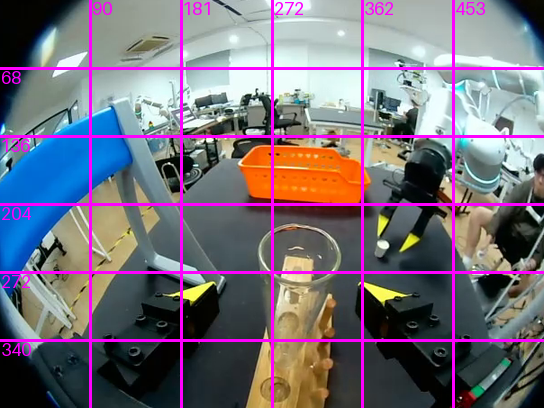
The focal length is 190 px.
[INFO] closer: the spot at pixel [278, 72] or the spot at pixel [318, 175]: the spot at pixel [318, 175]
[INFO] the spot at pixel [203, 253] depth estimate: 0.234 metres
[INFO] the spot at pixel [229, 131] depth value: 4.648 metres
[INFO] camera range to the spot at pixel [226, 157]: 2.927 metres
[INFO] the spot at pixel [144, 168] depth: 0.161 metres
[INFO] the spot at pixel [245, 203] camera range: 0.447 metres
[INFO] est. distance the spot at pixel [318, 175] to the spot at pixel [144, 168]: 0.314 metres
